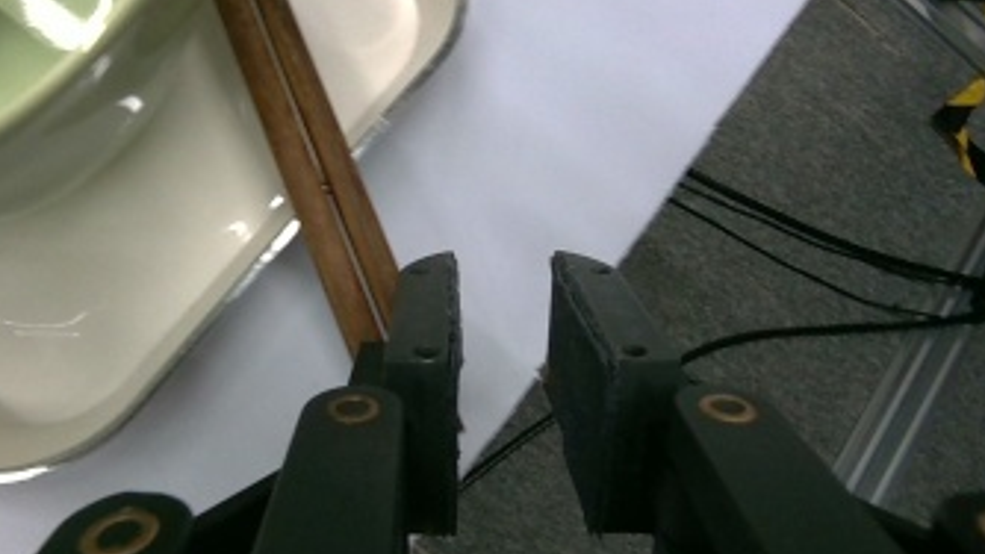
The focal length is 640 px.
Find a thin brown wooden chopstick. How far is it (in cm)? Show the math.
Pixel: (334, 213)
Edge pixels: (269, 142), (335, 116)
Size in the image = sqrt((335 - 269)**2 + (142 - 116)**2) = 71 px
Actual size ~ 1.3 cm
Distance = focal length * actual size / size in the image = 640 * 1.3 / 71 = 11.7 cm
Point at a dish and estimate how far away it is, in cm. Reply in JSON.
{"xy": [10, 328], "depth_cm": 12.6}
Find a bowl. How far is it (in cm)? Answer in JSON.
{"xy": [16, 101], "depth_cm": 7.2}
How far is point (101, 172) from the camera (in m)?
0.13
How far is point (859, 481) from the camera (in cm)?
84.3
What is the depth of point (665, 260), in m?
0.84
